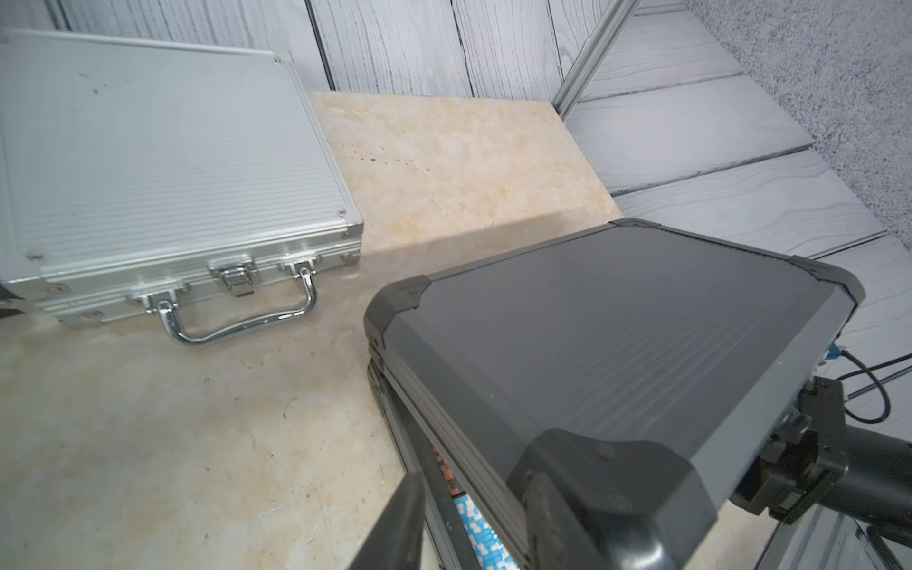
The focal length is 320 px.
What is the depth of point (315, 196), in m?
0.27
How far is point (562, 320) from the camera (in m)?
0.17
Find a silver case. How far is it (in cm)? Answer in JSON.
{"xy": [162, 162], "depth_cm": 23.0}
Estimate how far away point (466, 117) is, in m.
0.50
